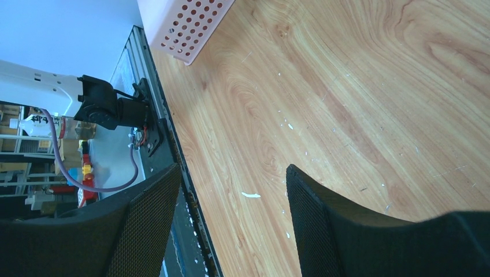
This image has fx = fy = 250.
Q1. would 20 cm of forward travel leave the gripper short of the pink basket at (181, 21)
A1. yep

Q2. side-to-side offset of the pink basket at (181, 21) from fingertips
A2. 9.2 cm to the left

